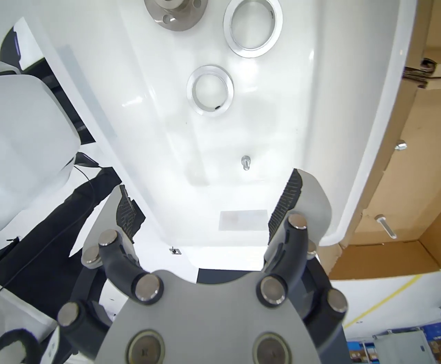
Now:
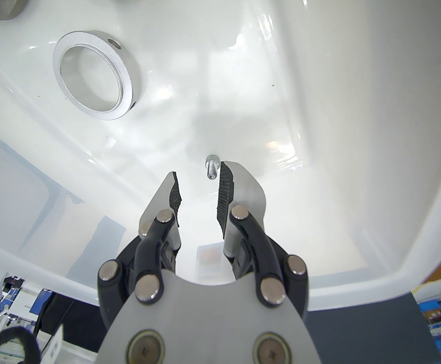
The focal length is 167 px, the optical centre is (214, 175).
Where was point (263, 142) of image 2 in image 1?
[282, 157]
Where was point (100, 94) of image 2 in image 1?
[201, 97]
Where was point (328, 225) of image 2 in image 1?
hidden
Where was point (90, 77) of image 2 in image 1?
[202, 85]
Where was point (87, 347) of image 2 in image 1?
[40, 307]
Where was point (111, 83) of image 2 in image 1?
[213, 94]
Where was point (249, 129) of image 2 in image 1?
[278, 147]
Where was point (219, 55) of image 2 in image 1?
[281, 104]
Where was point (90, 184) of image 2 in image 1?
[148, 149]
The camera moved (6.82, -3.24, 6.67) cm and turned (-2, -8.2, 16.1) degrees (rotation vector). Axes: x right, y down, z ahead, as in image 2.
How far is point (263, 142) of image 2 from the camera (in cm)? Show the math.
In image 1: (282, 157)
Lens distortion: small
Without the rotation = (282, 157) rotated by (2, 8.2, -16.1) degrees = (303, 127)
Disparity in x = 303 - 263 = 40 px
Pixels from centre = 303 - 214 = 89 px
Depth = (focal length · move right - pixels from centre · move ahead) / disparity = (167 · 6.82 - 89 · 6.67) / 40 = (1138.94 - 593.63) / 40 = 545.31 / 40 = 13.6 cm
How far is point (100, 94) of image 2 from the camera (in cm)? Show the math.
In image 1: (201, 97)
Lens distortion: small
Without the rotation = (201, 97) rotated by (2, 8.2, -16.1) degrees = (203, 94)
Disparity in x = 203 - 100 = 103 px
Pixels from centre = 203 - 214 = -11 px
Depth = (focal length · move right - pixels from centre · move ahead) / disparity = (167 · 6.82 - (-11) · 6.67) / 103 = (1138.94 - (-73.37)) / 103 = 1212.31 / 103 = 11.8 cm
